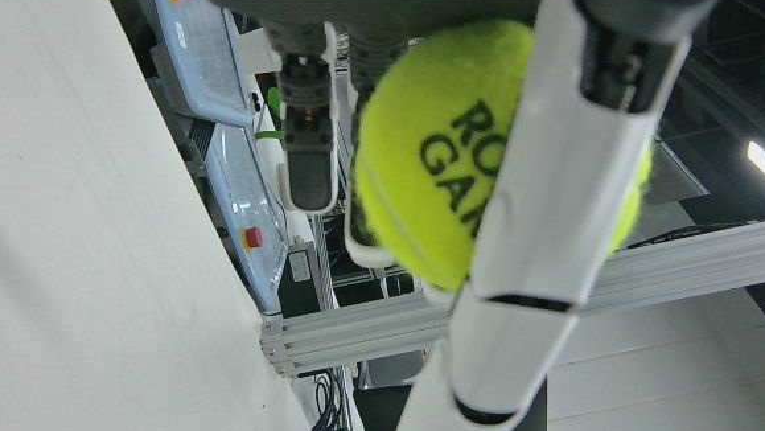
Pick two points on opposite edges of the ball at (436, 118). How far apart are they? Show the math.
Real span ≈ 4.1 cm
Edges: (396, 260), (463, 25)
Apparent span = sqrt((463 - 396)^2 + (260 - 25)^2) = 244 px
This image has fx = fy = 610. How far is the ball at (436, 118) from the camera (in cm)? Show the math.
Distance = focal length * real span / apparent span = 610 * 4.1 / 244 = 10.2 cm
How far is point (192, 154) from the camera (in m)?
0.669
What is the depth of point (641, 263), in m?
0.620
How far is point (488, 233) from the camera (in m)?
0.087
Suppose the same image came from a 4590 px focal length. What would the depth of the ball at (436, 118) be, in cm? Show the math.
Distance = focal length * real span / apparent span = 4590 * 4.1 / 244 = 77.1 cm
